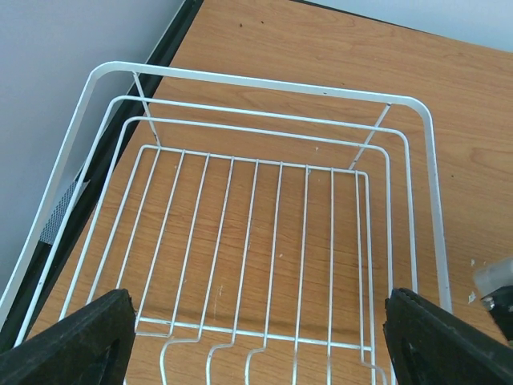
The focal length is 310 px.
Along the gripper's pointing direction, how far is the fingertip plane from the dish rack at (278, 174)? 0.282 meters
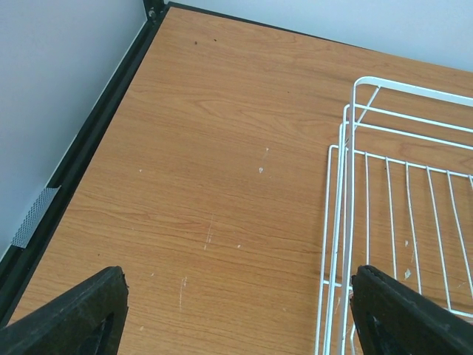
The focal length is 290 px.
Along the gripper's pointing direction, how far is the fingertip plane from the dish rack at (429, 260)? 0.212 meters
